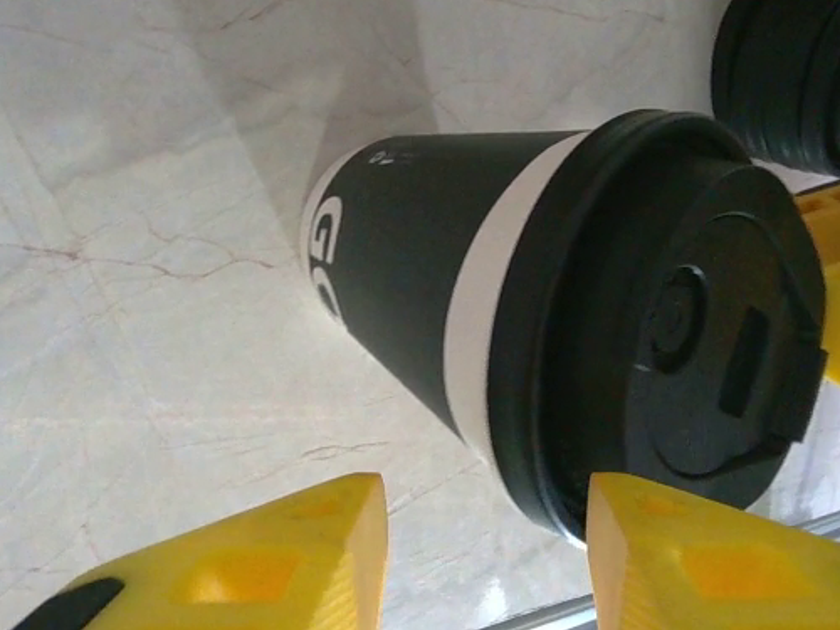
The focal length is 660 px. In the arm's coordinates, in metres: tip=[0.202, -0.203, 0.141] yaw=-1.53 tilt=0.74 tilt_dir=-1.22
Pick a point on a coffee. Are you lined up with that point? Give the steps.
Coffee: pixel (508, 308)
Going straight down, the gripper lands at: (192, 304)
Gap right in the picture: about 0.018 m
Gap up in the picture: about 0.021 m
Picture right, in the arm's axes = (cos(yaw), sin(yaw)) = (cos(-1.53), sin(-1.53)) = (0.041, -0.999)
Picture up, in the arm's axes = (-sin(yaw), cos(yaw)) = (0.999, 0.041)
Move = gap right * picture right + gap up * picture up = 0.018 * (0.041, -0.999) + 0.021 * (0.999, 0.041) = (0.022, -0.017) m
New position = tip + move = (0.202, -0.203) + (0.022, -0.017) = (0.224, -0.220) m
Length of the move = sqrt(0.022^2 + (-0.017)^2) = 0.028 m
Lined up (within 0.02 m)? 0.028 >= 0.02, so no
